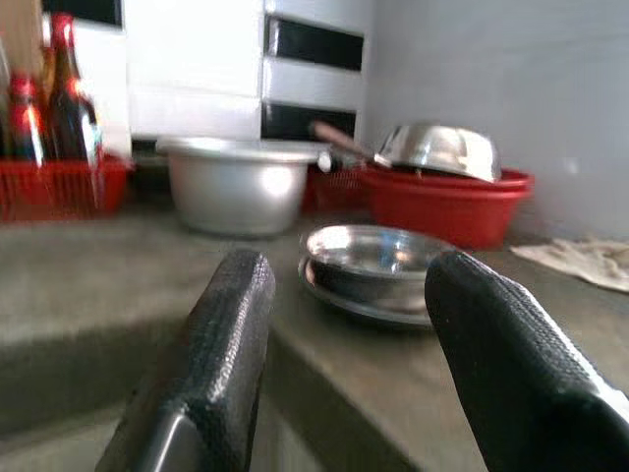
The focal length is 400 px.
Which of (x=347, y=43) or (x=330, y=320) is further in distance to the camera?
(x=347, y=43)

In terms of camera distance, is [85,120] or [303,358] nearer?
[303,358]

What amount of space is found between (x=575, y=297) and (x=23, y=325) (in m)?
0.54

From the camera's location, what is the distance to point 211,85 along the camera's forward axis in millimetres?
861

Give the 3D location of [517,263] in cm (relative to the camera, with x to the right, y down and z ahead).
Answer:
(28.4, 4.4, 55.8)

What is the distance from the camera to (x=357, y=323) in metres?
0.35

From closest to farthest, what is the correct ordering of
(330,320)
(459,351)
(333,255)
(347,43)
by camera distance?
1. (459,351)
2. (330,320)
3. (333,255)
4. (347,43)

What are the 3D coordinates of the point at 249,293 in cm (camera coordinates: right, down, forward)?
(-1.2, 1.2, 7.5)

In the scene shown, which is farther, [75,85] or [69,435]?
[75,85]

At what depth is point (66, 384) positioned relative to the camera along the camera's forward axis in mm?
305

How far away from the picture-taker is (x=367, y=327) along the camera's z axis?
341 millimetres

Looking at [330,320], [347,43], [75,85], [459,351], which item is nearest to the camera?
[459,351]

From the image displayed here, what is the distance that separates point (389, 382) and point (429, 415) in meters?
0.04

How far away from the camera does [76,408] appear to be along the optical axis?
12.40 inches

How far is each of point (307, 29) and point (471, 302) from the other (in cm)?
98.6

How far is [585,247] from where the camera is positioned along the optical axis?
2.001ft

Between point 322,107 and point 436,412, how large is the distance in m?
0.88

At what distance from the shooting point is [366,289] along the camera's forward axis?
331 millimetres

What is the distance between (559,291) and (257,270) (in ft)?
1.58

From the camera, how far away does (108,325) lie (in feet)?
1.03

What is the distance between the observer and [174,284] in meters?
0.40

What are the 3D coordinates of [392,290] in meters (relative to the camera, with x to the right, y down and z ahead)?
(0.064, 0.048, 0.329)

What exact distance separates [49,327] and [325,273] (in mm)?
219
